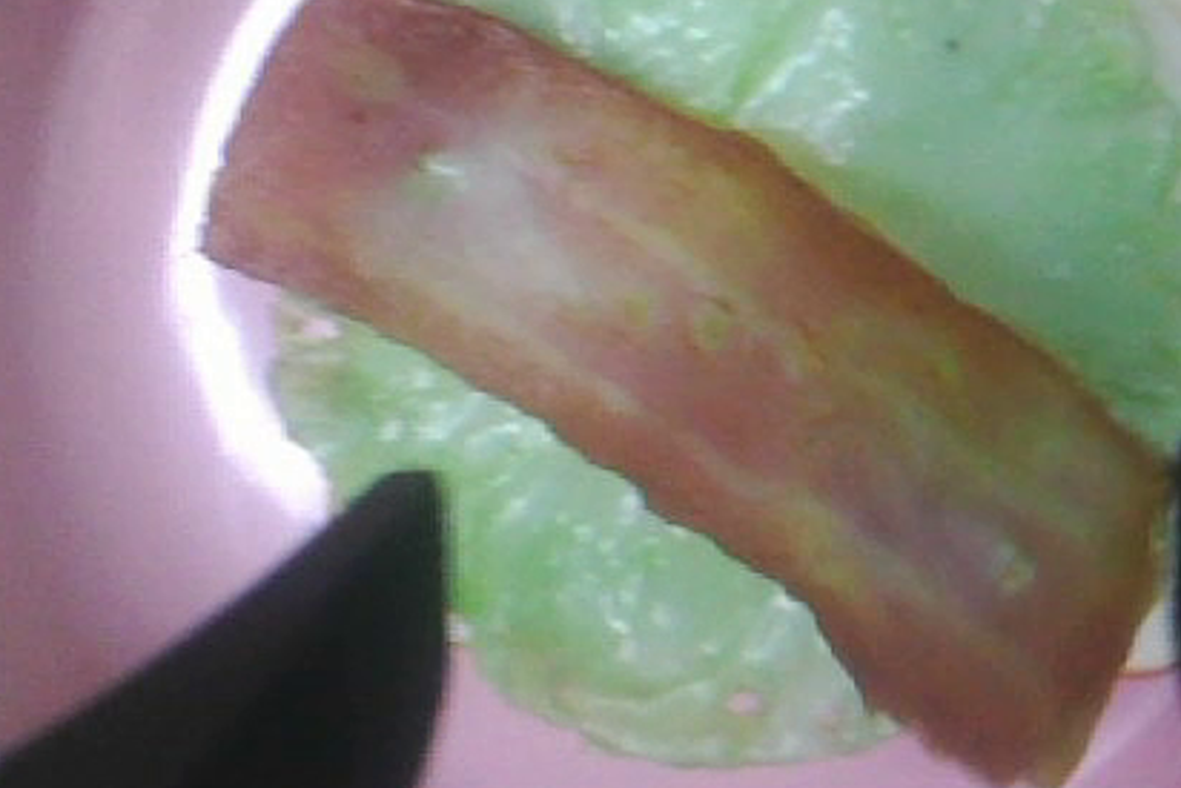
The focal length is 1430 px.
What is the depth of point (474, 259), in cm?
18.3
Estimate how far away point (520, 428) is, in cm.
18.7
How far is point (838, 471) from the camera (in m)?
0.165
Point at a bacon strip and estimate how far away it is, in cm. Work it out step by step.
Position in the image: (603, 256)
Edge pixels: (627, 473), (816, 196)
Size in the image = √((816 − 627)² + (473 − 196)²) = 335 px
Actual size ≈ 4.0 cm
Depth = focal length × actual size / size in the image = 1430 × 4.0 / 335 = 17.1 cm
